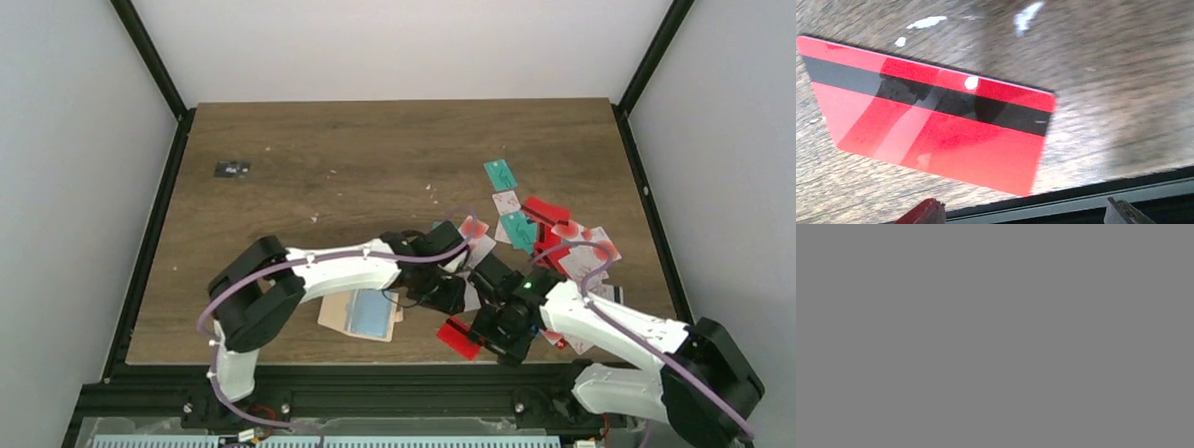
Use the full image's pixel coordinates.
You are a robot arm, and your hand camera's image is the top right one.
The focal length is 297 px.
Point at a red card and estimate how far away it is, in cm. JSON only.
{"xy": [932, 119], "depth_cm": 10.7}
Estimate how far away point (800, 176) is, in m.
0.150
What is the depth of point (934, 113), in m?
0.105
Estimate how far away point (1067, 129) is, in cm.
9.8
